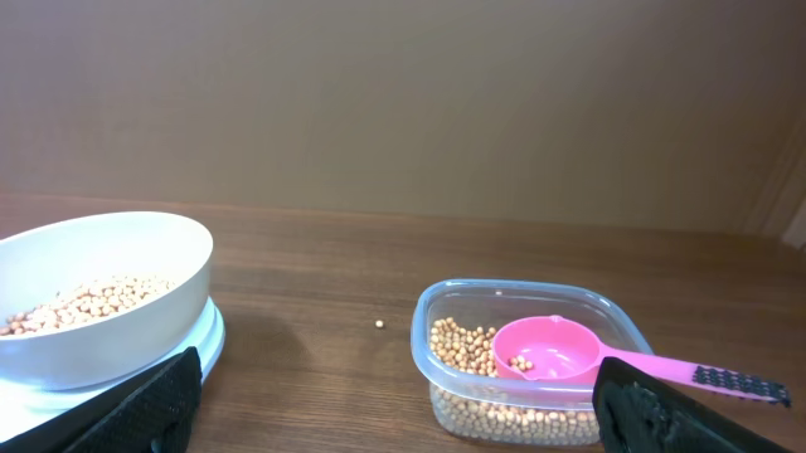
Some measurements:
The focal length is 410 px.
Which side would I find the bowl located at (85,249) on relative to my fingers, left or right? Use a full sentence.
Relative to the gripper, the bowl located at (85,249) is on the left.

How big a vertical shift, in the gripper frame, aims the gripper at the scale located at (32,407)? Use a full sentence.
Relative to where the jaws point in the wrist view, the scale is 14.5 centimeters down.

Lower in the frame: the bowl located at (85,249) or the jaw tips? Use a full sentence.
In the frame, the jaw tips appear lower than the bowl located at (85,249).

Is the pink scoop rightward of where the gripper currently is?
Yep

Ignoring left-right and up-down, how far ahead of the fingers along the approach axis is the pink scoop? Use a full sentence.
Moving straight along its axis, the tool tip reaches the level of the pink scoop after 17.5 centimeters.

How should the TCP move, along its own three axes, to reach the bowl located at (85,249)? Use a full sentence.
In the gripper's own frame, the offset from the fingertips to the bowl located at (85,249) is 27.2 centimeters left, 9.2 centimeters down and 23.4 centimeters forward.

